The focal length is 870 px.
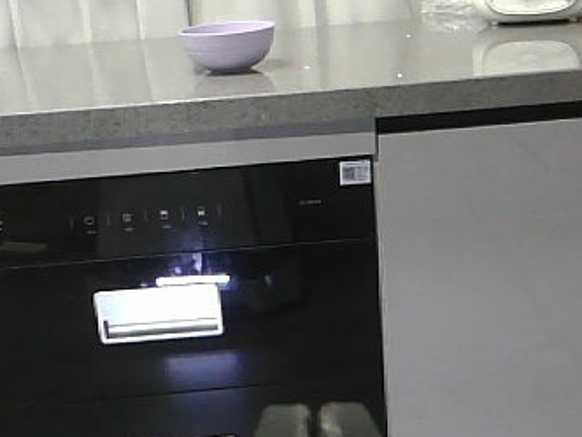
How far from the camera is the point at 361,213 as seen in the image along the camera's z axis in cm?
111.2

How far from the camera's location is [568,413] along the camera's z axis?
1.207 m

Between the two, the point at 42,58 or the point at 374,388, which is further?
the point at 42,58

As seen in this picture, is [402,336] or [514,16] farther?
[514,16]

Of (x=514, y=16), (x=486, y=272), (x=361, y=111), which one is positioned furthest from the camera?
(x=514, y=16)

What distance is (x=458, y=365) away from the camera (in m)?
1.180

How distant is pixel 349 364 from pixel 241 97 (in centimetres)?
39.6

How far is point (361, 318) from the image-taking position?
116.0 centimetres

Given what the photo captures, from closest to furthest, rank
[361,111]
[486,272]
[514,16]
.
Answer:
[361,111], [486,272], [514,16]

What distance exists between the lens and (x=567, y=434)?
3.997 ft

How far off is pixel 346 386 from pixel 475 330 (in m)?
0.194

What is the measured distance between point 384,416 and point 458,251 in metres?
0.265

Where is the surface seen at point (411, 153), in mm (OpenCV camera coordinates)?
(149, -80, 1079)

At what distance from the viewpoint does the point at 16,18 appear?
163.9cm

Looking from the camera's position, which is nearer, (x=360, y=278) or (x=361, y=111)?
(x=361, y=111)

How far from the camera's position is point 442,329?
1.162 m

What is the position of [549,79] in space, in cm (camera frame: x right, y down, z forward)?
(30.7, -16.4, 103.7)

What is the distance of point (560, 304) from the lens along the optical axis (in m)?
1.147

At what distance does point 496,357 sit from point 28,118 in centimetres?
67.7

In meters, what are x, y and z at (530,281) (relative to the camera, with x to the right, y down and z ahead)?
(0.314, 0.083, 1.137)

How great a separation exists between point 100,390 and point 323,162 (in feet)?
1.442

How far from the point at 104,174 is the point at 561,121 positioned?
1.855 feet

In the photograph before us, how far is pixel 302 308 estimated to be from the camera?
1154mm
